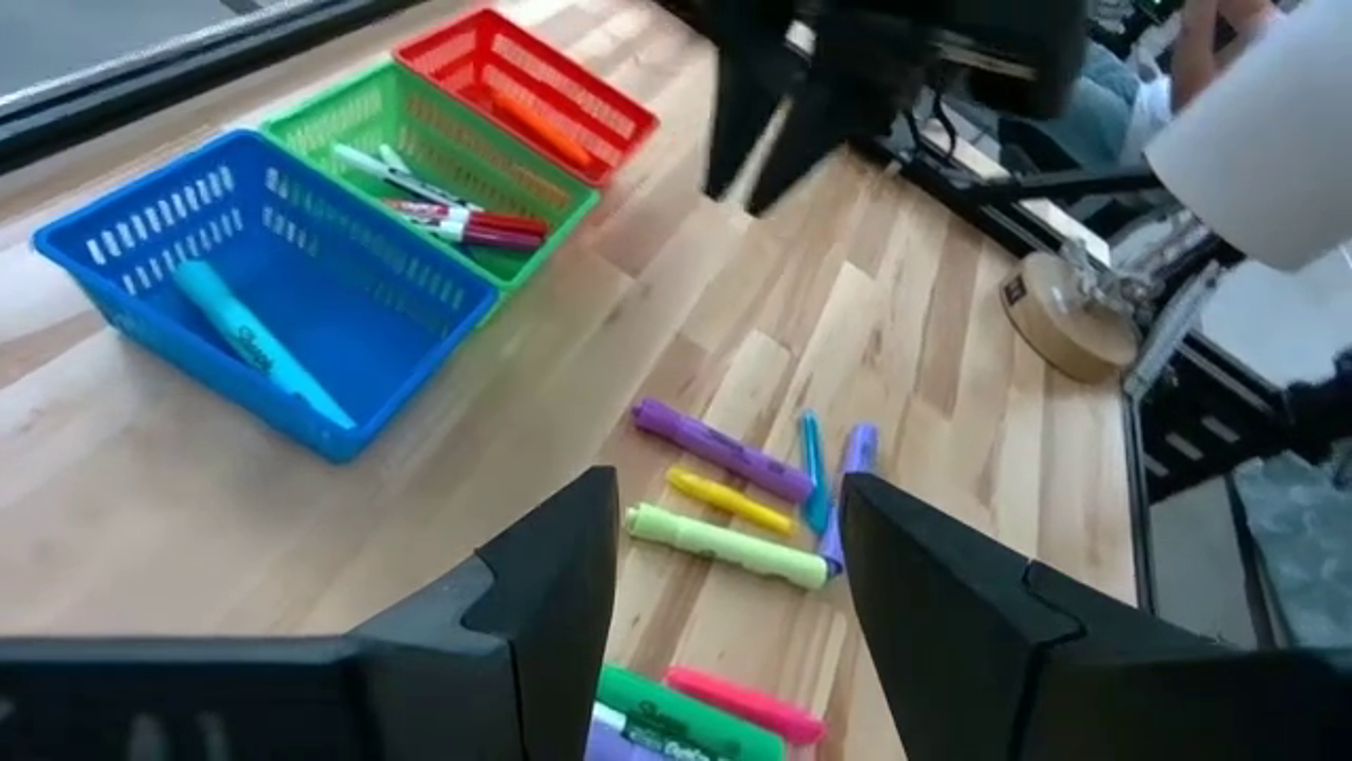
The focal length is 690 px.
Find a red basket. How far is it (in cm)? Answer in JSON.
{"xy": [480, 56], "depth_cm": 50.1}
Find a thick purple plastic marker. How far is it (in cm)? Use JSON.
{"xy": [776, 476], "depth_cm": 41.9}
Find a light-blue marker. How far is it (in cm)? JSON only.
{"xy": [250, 339], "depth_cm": 32.1}
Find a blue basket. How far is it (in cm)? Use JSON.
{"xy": [368, 303], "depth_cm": 37.8}
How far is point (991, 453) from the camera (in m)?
0.55
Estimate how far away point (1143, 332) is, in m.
0.71
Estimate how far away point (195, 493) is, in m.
0.29
